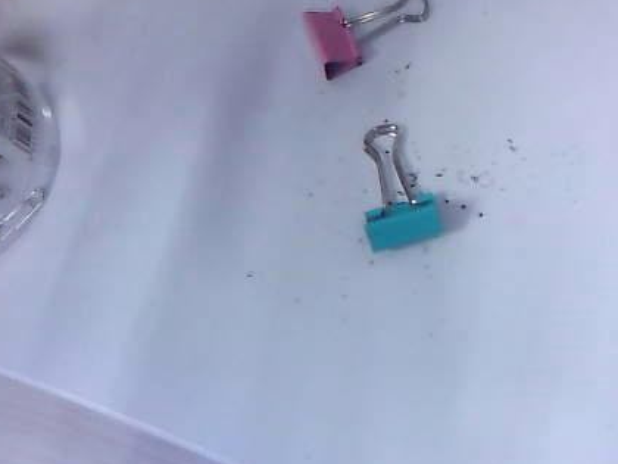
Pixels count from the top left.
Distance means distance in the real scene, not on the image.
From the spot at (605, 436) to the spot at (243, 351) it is 125 mm.
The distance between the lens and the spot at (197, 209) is 265 mm.
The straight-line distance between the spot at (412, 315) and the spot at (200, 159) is 106 mm.
